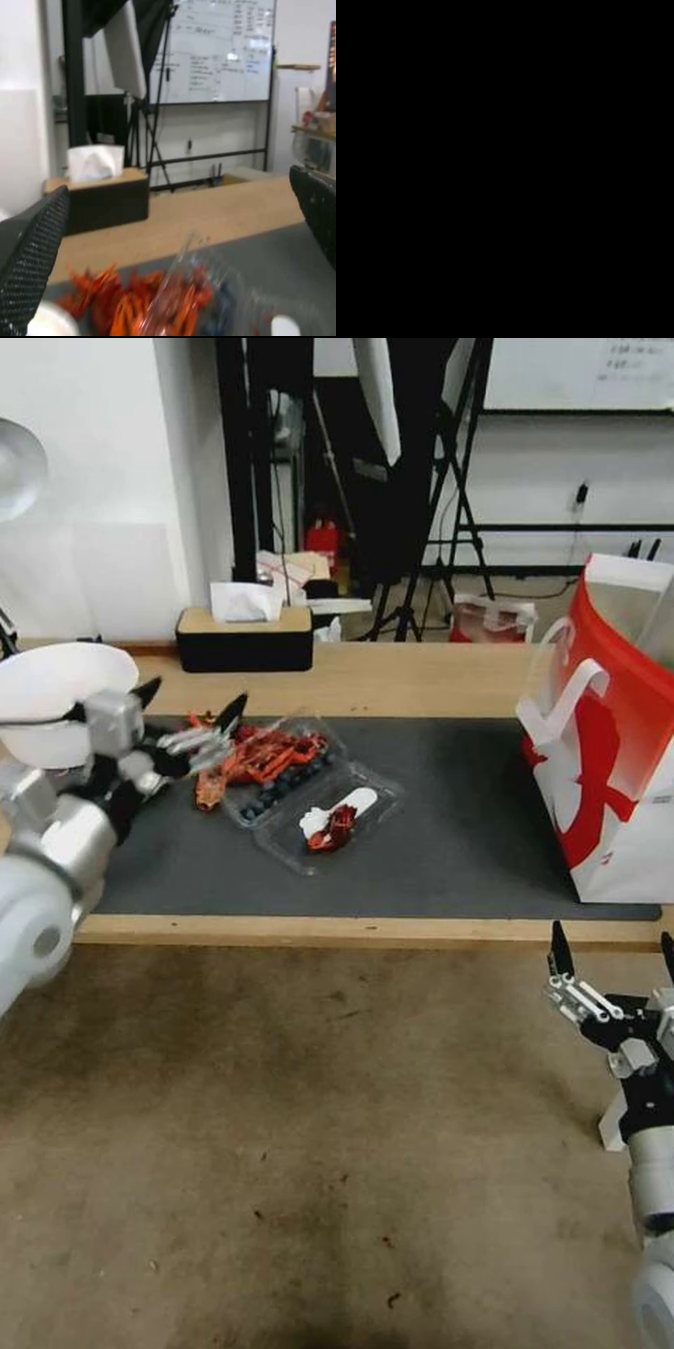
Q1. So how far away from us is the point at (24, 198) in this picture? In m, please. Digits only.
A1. 0.56

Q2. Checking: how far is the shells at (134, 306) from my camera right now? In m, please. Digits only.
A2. 0.34

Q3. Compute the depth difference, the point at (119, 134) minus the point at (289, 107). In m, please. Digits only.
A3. -0.65

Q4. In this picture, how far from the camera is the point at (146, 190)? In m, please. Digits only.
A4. 0.60

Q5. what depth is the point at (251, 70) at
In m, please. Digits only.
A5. 2.82

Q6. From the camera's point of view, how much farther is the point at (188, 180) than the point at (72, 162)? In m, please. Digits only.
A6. 2.42

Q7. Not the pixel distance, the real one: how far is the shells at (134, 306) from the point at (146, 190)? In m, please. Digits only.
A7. 0.28

